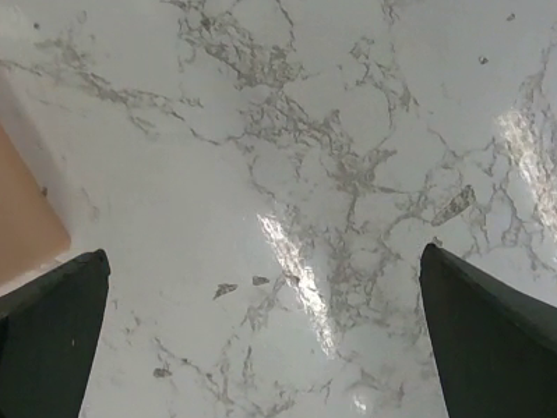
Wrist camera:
Need depth of the surface at (10, 20) from the camera.
(A) 14.1 centimetres (B) 108.9 centimetres (C) 55.1 centimetres (D) 27.8 centimetres
Answer: D
How far from the camera would you say the surface at (256, 9) is?
(A) 26.5 centimetres (B) 14.6 centimetres
Answer: A
The surface at (57, 208) closer than the surface at (454, 304)?
(A) No (B) Yes
Answer: A
I want to know how far the surface at (486, 16) is from the surface at (468, 337).
(A) 19.1 centimetres (B) 10.4 centimetres
Answer: A
Please give distance of the surface at (57, 208) from the surface at (122, 261).
(A) 19.7 centimetres (B) 9.5 centimetres (C) 4.6 centimetres (D) 40.9 centimetres
Answer: C
How far into the scene is the surface at (122, 261), counting from the camera?
(A) 52.4 centimetres (B) 29.7 centimetres
Answer: B
whats closer to the camera the surface at (486, 16) or the surface at (468, 337)
(A) the surface at (468, 337) (B) the surface at (486, 16)
Answer: A
So how far is the surface at (10, 20) from the surface at (454, 304)?
(A) 52.2 centimetres (B) 201.9 centimetres (C) 102.7 centimetres (D) 26.6 centimetres
Answer: D
